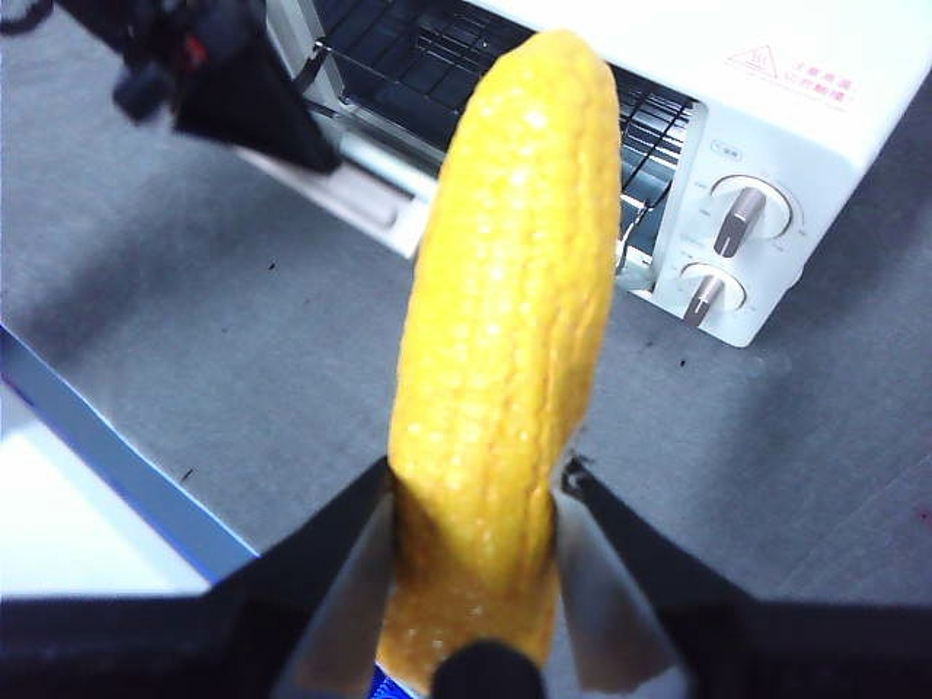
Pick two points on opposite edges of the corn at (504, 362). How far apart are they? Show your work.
Actual span ~ 3.4 cm
Endpoints: (403, 345), (592, 378)
Span in the image = sqrt((592 - 403)**2 + (378 - 345)**2) = 192 px
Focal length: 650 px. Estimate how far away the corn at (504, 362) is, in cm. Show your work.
Distance = focal length * actual span / span in the image = 650 * 3.4 / 192 = 11.5 cm
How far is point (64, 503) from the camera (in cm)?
42.7
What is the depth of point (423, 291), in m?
0.116
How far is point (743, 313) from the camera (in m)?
0.364
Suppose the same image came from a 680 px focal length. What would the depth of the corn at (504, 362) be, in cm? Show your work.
Distance = focal length * actual span / span in the image = 680 * 3.4 / 192 = 12.0 cm
